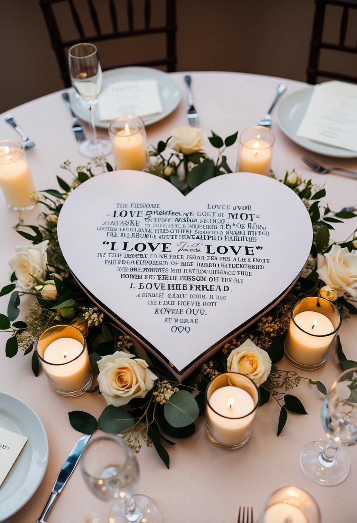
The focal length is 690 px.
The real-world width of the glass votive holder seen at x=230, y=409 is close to 7 centimeters.
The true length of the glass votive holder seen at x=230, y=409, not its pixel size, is 10 centimeters.
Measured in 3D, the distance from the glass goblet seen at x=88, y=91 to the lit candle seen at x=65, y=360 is 54 centimeters.
